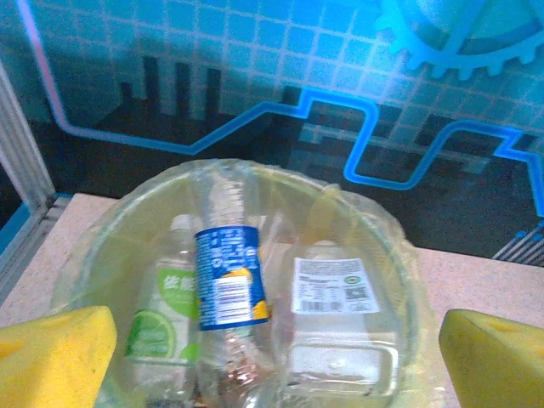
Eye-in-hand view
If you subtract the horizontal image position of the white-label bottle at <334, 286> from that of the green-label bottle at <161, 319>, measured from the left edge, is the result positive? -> No
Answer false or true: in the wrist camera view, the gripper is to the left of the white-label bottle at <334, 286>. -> True
